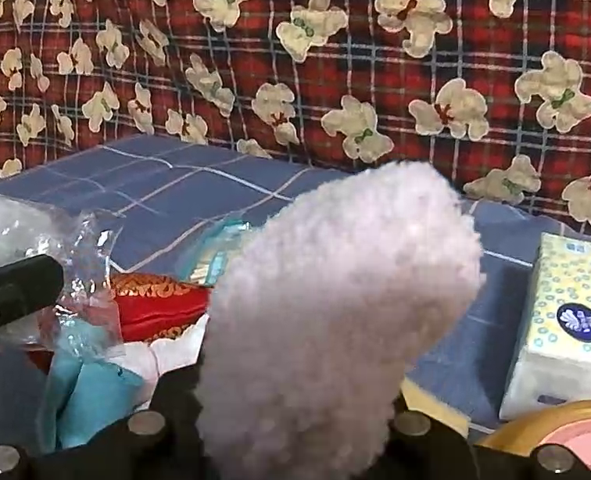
How far is pixel (326,475) away from pixel (174,463) (millimetres)? Leave out the unit.
Answer:
26
how far is pixel (587,342) from pixel (422,254) in real life
[millimetres] Leave out the unit.
Answer:
169
What's the camera depth reading for pixel (54,271) (millimetres)? Leave out the unit.
Answer:
153
Pixel (385,389) and pixel (587,342): which one is nearer to the camera?
Answer:
pixel (385,389)
From the camera, how far is pixel (326,475) (millimetres)? Leave out the unit.
Answer:
74
Based on this photo, what's the distance between pixel (385,389) and pixel (54,271) (millimetres)? Leave out the unit.
Answer:
126
What is the depth value of pixel (174,463) (millimetres)? Leave out the unit.
Answer:
75
What's the camera's distance to pixel (4,63) (millimetres)? Leave out the unit.
Answer:
723
